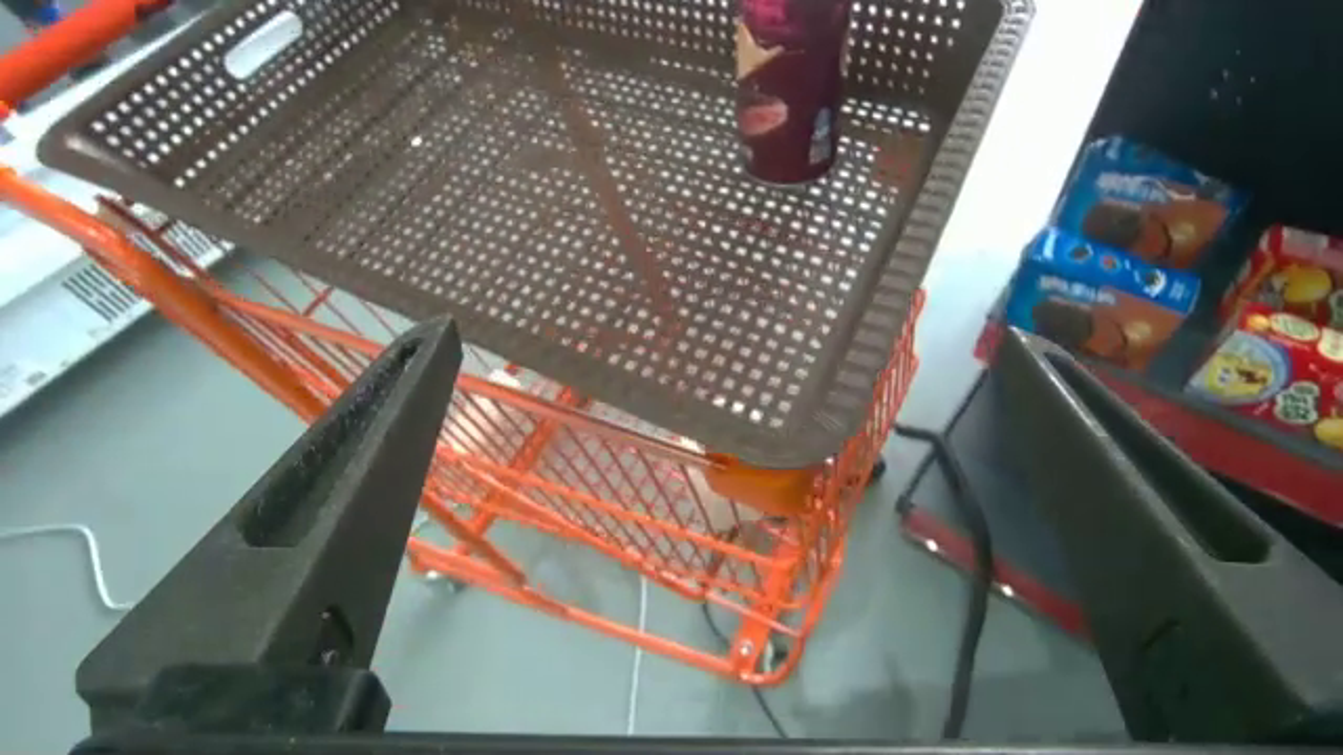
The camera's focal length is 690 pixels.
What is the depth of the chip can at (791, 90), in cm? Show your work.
Real size ≈ 6.0 cm
Endpoints: (738, 86), (841, 94)
Apparent size = √((841 - 738)² + (94 - 86)²) = 103 px
Depth = focal length · real size / apparent size = 690 · 6.0 / 103 = 40.2 cm
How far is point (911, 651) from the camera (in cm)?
96.9
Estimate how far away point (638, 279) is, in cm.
42.2
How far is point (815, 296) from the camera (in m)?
0.400
